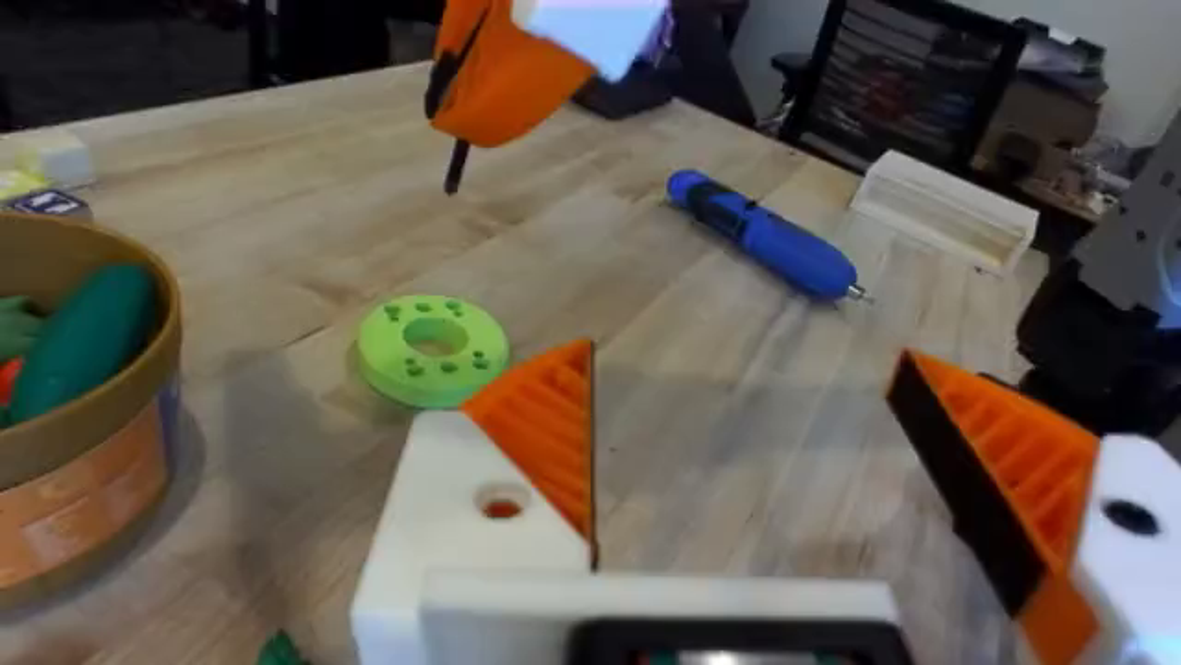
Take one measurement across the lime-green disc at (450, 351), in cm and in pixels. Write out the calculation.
Physical span: about 8.6 cm
Endpoints: (358, 351), (508, 351)
Span in pixels = 508 - 358 = 150 px
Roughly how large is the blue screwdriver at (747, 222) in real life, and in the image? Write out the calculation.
Physical span: about 21.5 cm
Endpoints: (674, 174), (862, 298)
Span in pixels = sqrt((862 - 674)^2 + (298 - 174)^2) = 225 px
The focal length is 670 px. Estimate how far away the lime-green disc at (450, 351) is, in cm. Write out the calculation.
Depth = focal length * physical span / span in pixels = 670 * 8.6 / 150 = 38.4 cm
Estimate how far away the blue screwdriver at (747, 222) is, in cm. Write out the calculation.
Depth = focal length * physical span / span in pixels = 670 * 21.5 / 225 = 64.0 cm
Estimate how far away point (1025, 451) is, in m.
0.129
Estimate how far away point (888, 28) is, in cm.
159.0
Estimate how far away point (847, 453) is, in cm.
44.0
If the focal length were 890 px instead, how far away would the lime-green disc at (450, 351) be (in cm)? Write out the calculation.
Depth = focal length * physical span / span in pixels = 890 * 8.6 / 150 = 51.0 cm
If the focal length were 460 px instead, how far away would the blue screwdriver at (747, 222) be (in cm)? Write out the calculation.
Depth = focal length * physical span / span in pixels = 460 * 21.5 / 225 = 44.0 cm
